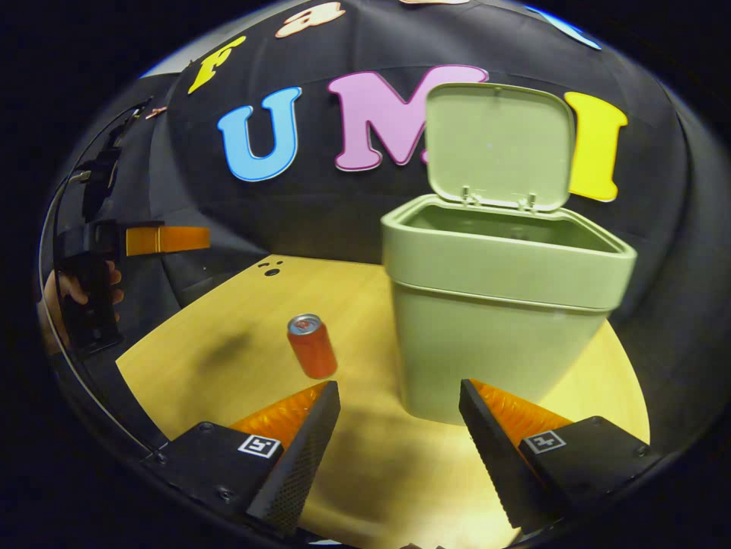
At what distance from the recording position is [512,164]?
0.238 m

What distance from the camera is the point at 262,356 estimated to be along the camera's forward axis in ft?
1.463

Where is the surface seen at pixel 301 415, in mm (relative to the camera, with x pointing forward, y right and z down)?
(97, -34, 76)

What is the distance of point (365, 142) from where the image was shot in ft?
1.566

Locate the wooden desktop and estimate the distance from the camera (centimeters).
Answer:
[212,358], 44.4 centimeters

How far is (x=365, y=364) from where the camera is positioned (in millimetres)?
407

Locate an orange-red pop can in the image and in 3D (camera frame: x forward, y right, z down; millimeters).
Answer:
[311,347], at (343, -83, 121)

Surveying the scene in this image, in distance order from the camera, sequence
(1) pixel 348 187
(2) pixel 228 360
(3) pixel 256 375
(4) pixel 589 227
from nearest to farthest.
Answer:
1. (4) pixel 589 227
2. (3) pixel 256 375
3. (2) pixel 228 360
4. (1) pixel 348 187

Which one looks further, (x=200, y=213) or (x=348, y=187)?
(x=200, y=213)

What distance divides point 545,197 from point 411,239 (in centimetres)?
23.4

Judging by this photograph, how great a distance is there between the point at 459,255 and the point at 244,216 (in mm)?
851

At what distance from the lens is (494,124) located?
0.715 feet

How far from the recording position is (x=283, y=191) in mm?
651

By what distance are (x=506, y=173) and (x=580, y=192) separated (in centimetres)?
30.0

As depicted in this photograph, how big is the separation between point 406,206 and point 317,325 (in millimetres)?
224

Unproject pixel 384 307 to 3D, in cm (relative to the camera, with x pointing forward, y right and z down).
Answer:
(56.6, 4.5, 8.8)

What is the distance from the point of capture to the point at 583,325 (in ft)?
0.404

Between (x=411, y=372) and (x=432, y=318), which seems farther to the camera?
(x=411, y=372)

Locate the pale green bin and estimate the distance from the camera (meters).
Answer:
(502, 304), 0.146 meters

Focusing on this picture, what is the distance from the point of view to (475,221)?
0.301m
